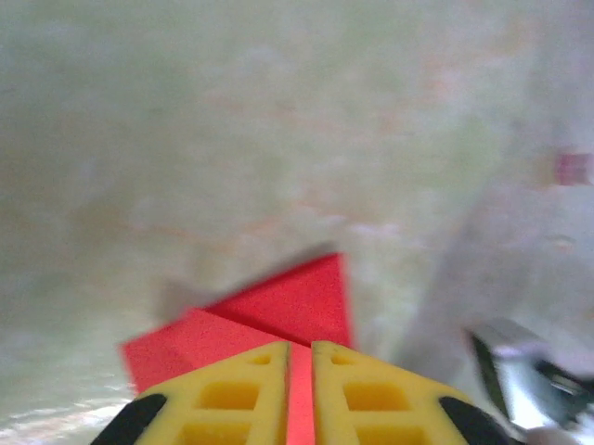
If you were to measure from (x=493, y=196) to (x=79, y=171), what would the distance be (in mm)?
272

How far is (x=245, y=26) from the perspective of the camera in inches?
5.40

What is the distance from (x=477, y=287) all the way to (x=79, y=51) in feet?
0.910

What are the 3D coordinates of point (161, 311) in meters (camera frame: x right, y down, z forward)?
(-0.047, 0.031, 0.126)

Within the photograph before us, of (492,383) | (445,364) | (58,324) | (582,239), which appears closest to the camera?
(58,324)

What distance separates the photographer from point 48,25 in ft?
0.329

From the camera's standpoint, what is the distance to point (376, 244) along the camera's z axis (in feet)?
0.637

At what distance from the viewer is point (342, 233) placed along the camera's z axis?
0.178 metres

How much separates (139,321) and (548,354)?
0.572 feet

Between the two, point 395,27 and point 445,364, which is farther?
point 445,364

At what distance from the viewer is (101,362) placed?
0.379 feet

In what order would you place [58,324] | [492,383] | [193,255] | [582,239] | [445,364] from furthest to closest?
[582,239] → [445,364] → [492,383] → [193,255] → [58,324]

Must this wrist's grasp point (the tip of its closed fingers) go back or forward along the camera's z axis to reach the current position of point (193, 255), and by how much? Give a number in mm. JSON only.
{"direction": "forward", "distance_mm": 37}

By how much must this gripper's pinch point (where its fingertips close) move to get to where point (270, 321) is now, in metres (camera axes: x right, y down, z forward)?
(-0.012, 0.011, 0.056)

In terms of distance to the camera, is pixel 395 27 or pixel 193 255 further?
pixel 395 27

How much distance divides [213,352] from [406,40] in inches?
7.21

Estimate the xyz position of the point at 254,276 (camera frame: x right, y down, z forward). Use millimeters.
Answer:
(-17, 22, 149)

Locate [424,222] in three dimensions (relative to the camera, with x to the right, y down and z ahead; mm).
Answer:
(77, 0, 221)

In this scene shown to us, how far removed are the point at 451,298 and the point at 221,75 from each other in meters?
0.206

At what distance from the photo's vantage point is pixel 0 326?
99 mm

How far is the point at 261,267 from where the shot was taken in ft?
0.493

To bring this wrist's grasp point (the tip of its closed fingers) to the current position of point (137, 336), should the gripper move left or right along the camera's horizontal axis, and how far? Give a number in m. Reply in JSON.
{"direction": "left", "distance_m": 0.055}

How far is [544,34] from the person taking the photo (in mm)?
311

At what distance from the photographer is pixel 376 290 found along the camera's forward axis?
0.650 feet

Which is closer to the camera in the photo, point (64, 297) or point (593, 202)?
point (64, 297)

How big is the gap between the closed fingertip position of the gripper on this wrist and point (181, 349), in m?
0.056

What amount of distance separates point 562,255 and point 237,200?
0.402m
